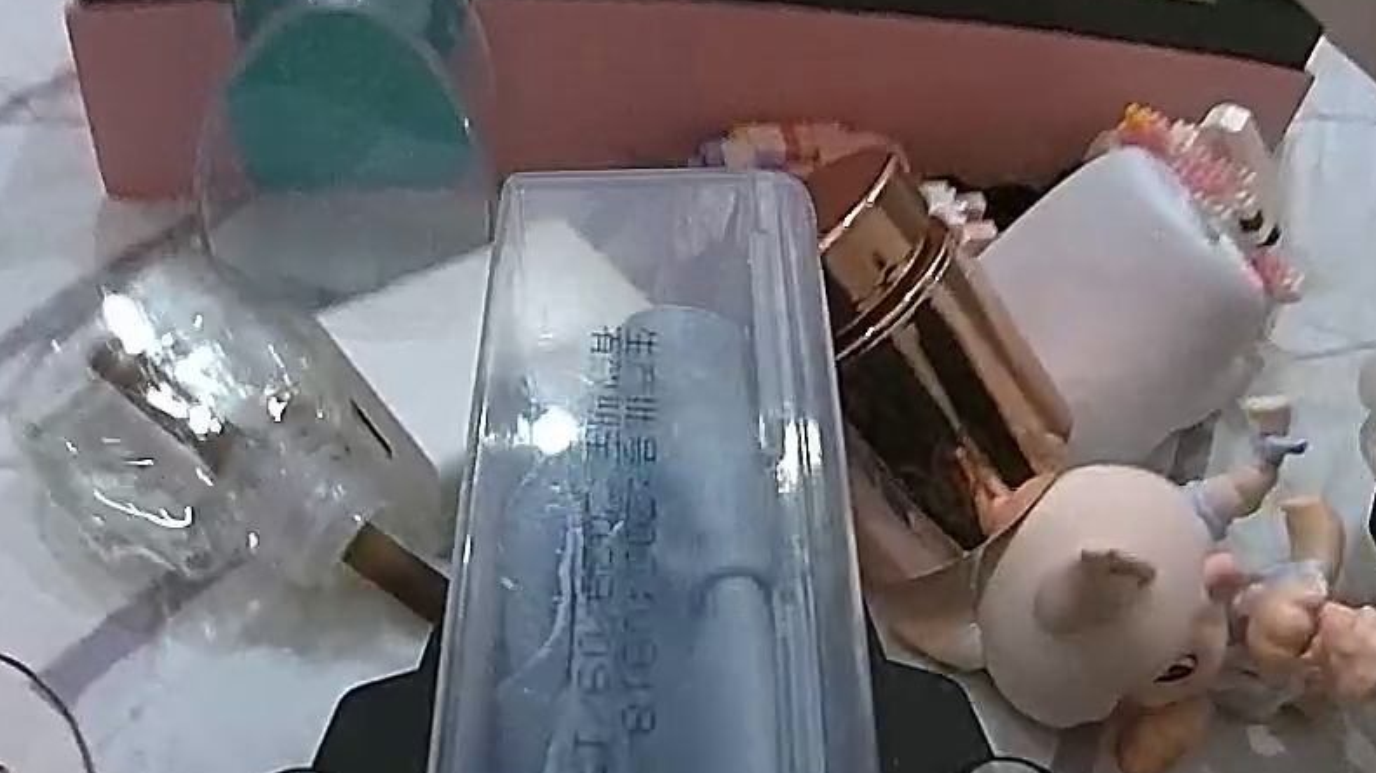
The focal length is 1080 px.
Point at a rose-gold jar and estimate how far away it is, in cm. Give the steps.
Location: (958, 422)
Edges: (924, 202), (974, 552)
Apparent span = sqrt((974 - 924)**2 + (552 - 202)**2) = 354 px
Physical span ~ 5.2 cm
Depth = focal length * physical span / apparent span = 1080 * 5.2 / 354 = 15.9 cm
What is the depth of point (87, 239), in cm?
19.1
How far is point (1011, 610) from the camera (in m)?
0.142
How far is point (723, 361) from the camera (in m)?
0.104
